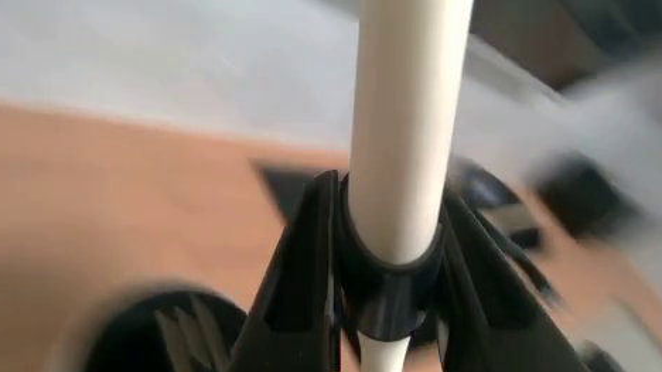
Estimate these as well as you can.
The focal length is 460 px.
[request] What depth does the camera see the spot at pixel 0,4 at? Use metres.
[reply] It's about 0.56 m away.
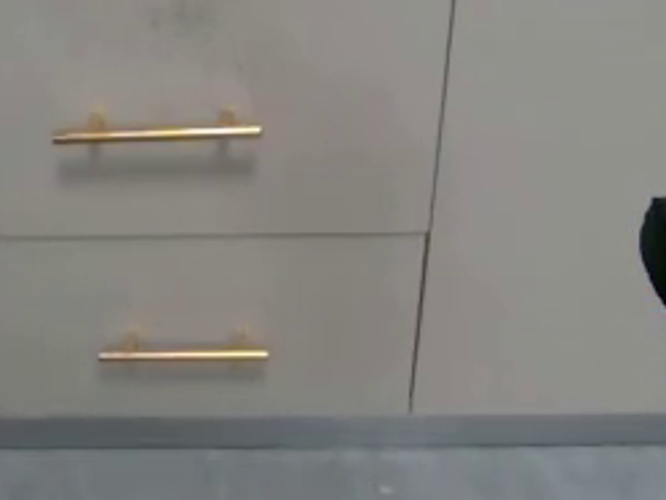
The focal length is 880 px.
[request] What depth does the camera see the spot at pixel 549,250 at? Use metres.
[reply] It's about 0.80 m away.
